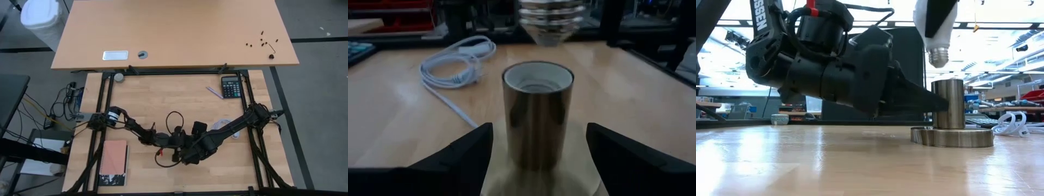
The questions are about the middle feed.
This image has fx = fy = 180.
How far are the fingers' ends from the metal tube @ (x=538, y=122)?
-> 0.6 cm
